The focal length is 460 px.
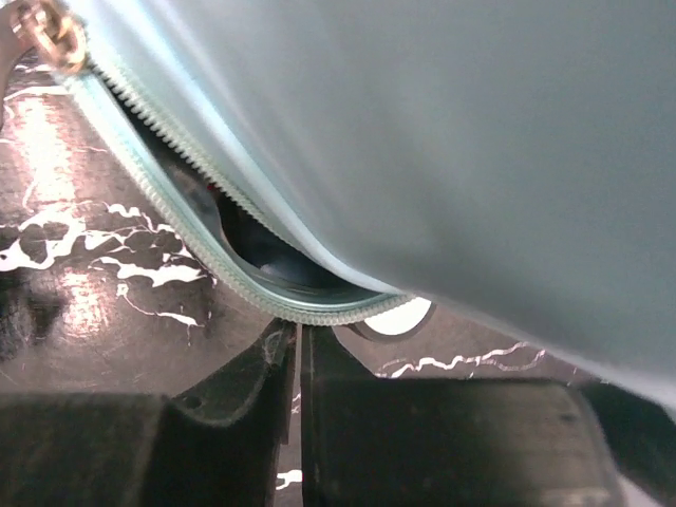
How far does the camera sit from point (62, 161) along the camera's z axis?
0.653 ft

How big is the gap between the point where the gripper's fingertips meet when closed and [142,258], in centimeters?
10.8

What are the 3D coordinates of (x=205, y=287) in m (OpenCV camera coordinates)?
(-0.068, 0.018, 0.231)

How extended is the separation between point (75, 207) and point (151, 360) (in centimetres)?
8.3

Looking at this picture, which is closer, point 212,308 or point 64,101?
point 64,101

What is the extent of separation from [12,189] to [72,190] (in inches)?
0.94

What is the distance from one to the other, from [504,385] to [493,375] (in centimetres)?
29.2

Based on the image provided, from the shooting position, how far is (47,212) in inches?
7.88

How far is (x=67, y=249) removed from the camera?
0.674ft

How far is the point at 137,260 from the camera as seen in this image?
21.7 cm

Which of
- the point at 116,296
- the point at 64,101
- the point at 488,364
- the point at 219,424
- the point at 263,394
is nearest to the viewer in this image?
the point at 219,424

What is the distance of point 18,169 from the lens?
7.63 inches

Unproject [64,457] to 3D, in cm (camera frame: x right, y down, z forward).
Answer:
(-1.8, 1.4, 2.9)

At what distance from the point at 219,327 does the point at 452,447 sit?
21.8 centimetres

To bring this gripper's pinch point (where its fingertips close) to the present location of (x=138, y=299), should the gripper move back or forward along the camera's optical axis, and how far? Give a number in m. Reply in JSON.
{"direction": "forward", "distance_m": 0.071}

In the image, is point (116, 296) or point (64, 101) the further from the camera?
point (116, 296)

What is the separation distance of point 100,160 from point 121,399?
0.202 meters

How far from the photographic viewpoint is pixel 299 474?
0.265 m

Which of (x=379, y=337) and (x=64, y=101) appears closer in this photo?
(x=64, y=101)

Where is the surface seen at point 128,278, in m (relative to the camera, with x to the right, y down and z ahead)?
(-0.101, 0.012, 0.216)

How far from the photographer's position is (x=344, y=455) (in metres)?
0.033

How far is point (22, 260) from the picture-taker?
0.657 ft

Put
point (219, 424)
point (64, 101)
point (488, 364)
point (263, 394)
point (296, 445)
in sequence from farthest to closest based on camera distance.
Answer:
point (488, 364)
point (296, 445)
point (64, 101)
point (263, 394)
point (219, 424)

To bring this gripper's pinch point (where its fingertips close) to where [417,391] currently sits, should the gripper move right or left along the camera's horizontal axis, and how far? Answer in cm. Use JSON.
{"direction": "right", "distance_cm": 1.9}

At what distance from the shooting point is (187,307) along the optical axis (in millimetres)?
228

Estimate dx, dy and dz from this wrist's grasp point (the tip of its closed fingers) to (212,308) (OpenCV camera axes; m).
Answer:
(-0.051, 0.009, 0.084)

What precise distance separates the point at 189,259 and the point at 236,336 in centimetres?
4.8
